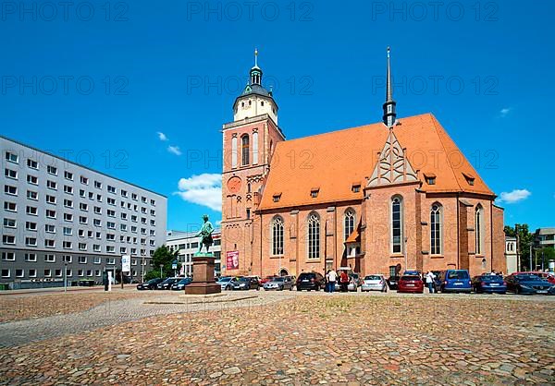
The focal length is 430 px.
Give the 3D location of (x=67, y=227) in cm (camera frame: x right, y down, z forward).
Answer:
(-3011, 496, 6109)

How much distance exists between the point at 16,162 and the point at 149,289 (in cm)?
2860

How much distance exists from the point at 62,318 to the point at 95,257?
56595mm

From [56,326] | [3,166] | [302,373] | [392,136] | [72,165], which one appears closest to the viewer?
[302,373]

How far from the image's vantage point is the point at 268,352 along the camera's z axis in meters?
7.59

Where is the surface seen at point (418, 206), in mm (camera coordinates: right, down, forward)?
(12893, 1226, 39031)

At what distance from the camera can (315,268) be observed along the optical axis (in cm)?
4591

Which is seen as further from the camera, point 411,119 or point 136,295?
point 411,119

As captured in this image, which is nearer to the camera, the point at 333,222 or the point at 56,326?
the point at 56,326

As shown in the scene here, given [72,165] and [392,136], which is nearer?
[392,136]

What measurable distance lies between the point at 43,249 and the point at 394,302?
2089 inches

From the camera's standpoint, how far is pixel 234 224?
53.6 m

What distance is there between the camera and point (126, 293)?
104 ft

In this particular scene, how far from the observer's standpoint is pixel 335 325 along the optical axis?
10609 mm

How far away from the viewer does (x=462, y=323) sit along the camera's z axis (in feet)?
35.1

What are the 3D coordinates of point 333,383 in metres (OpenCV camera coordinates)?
(0.75, 2.55, 5.69)

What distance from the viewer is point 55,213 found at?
59.5m

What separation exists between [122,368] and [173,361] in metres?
0.80

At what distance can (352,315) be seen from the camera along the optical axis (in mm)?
12758

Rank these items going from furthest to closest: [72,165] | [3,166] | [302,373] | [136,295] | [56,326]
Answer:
1. [72,165]
2. [3,166]
3. [136,295]
4. [56,326]
5. [302,373]

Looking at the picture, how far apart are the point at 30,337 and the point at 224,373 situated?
6317 mm

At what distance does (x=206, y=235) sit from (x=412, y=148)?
30.5 meters

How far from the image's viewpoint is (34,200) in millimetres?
56125
